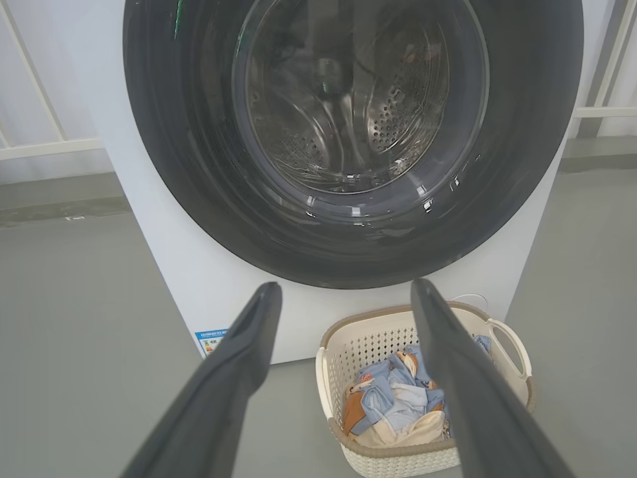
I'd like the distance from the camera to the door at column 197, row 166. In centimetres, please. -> 37.4
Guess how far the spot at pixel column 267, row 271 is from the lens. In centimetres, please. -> 45.6
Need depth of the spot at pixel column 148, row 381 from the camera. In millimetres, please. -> 626
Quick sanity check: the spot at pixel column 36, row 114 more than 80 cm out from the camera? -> Yes.
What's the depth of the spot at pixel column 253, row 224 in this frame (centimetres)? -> 41.9
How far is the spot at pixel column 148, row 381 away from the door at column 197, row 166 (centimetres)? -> 45.3
